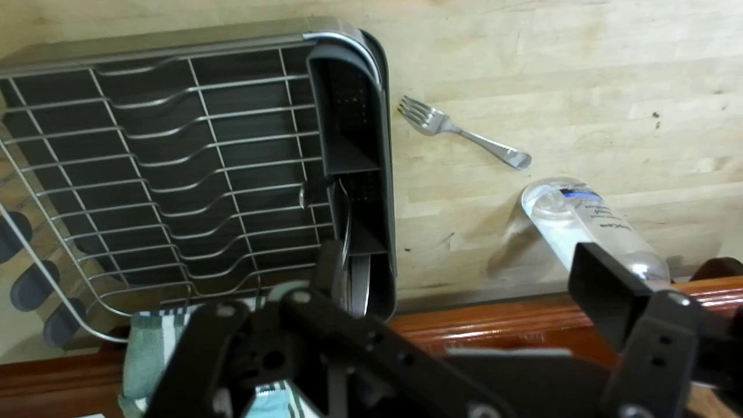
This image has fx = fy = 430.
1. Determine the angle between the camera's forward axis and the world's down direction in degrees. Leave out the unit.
34
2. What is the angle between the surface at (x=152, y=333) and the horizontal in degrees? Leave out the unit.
40
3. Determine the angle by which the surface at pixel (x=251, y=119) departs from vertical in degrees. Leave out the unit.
87
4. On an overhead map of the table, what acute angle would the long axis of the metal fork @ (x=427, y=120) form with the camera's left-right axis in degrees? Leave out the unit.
24
